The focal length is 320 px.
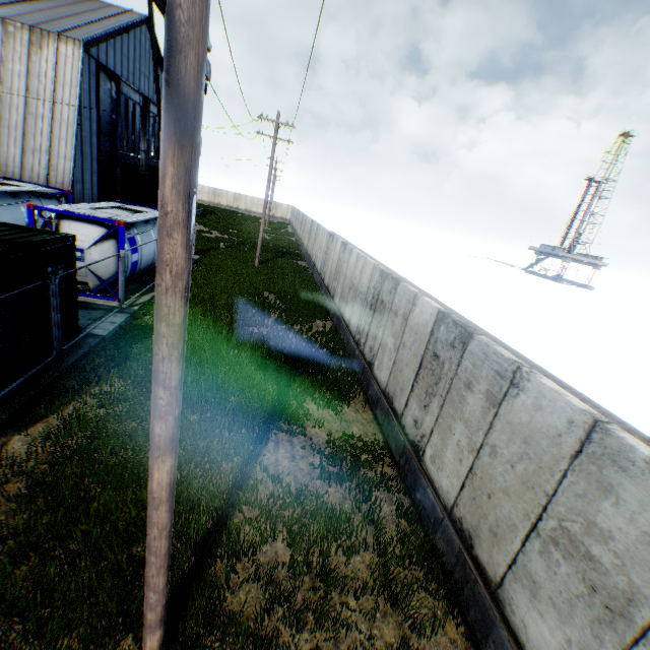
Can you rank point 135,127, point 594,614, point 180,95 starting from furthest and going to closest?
point 135,127 → point 594,614 → point 180,95

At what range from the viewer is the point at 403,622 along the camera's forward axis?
4730mm

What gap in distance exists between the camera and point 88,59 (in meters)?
22.3

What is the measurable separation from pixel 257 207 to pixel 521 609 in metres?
71.4

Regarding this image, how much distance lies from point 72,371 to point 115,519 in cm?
509

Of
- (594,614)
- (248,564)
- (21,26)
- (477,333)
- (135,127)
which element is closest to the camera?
(594,614)

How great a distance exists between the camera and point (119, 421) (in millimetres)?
6832

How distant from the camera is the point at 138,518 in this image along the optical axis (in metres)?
4.85

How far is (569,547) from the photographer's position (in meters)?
3.59

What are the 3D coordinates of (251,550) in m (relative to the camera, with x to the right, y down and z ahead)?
(-1.18, 3.61, 5.19)

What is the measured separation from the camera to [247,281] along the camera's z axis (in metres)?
18.2

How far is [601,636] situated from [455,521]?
7.63ft

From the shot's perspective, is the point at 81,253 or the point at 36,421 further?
the point at 81,253

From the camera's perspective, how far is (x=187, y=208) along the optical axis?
1.99 m

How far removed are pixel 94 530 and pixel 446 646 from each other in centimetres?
520

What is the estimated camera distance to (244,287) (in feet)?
56.1

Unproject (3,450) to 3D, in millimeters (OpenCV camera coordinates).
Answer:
(-5436, 2121, 5496)

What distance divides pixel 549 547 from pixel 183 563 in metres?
4.77

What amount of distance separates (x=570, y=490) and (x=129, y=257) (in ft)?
47.1

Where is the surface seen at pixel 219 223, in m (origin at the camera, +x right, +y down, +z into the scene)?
(-13.37, -12.86, 41.34)

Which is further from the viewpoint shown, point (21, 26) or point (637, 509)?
point (21, 26)

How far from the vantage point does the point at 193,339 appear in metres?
10.8

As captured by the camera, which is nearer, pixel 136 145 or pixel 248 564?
pixel 248 564
